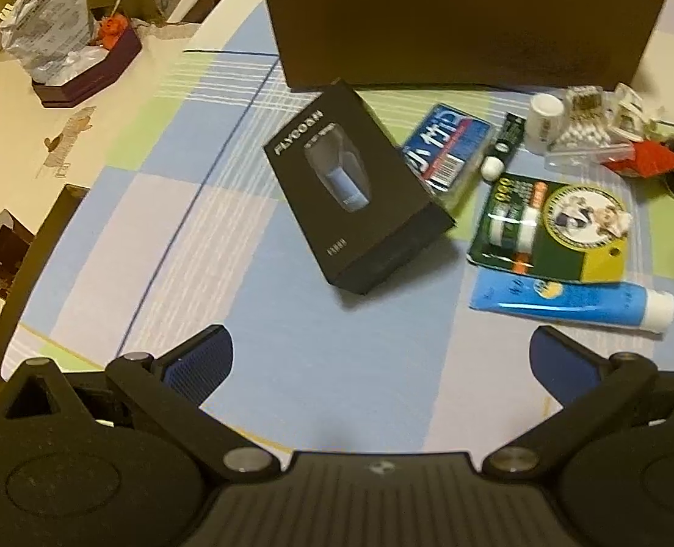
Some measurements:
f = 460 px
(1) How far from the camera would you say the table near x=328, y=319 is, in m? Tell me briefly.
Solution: The camera is separated from the table near x=328, y=319 by 0.299 metres.
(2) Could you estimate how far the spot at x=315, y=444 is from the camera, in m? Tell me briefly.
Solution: The spot at x=315, y=444 lies at roughly 0.264 metres from the camera.
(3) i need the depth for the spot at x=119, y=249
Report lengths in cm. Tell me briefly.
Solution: The spot at x=119, y=249 sits 34.5 centimetres from the camera.
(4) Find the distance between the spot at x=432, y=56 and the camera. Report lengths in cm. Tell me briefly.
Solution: The distance from the camera to the spot at x=432, y=56 is 35.0 centimetres.
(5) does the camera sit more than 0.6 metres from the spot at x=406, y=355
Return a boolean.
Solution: false
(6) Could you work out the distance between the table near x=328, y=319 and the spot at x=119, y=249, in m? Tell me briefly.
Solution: The distance separating the table near x=328, y=319 and the spot at x=119, y=249 is roughly 0.185 metres.
